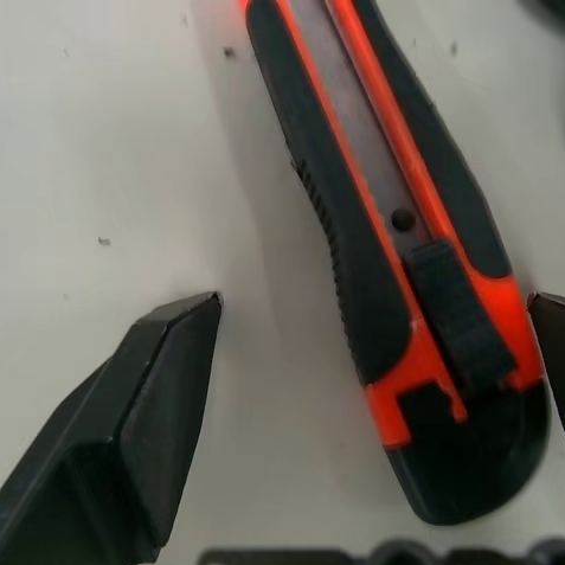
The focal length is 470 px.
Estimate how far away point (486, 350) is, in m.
0.088
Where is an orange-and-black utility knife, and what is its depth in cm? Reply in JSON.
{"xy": [441, 338], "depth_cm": 8.9}
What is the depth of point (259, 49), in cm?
10.6
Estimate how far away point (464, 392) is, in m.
0.088
